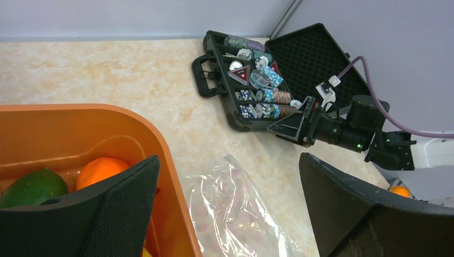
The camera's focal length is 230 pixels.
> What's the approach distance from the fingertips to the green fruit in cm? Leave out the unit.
4.2
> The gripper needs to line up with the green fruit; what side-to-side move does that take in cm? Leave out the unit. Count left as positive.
22.7
